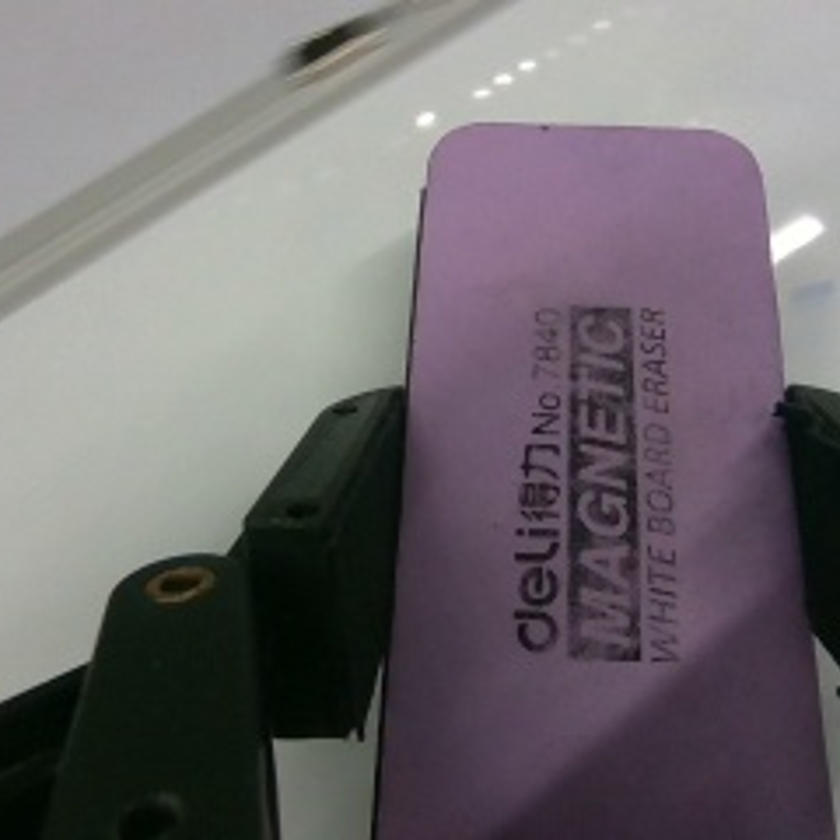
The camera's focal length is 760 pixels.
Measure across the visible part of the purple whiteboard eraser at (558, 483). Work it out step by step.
True size ≈ 4.4 cm
Endpoints: (407, 483), (789, 483)
Size in the image = 789 - 407 = 382 px
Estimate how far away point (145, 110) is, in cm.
18.2
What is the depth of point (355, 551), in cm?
7.4
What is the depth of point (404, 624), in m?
0.081
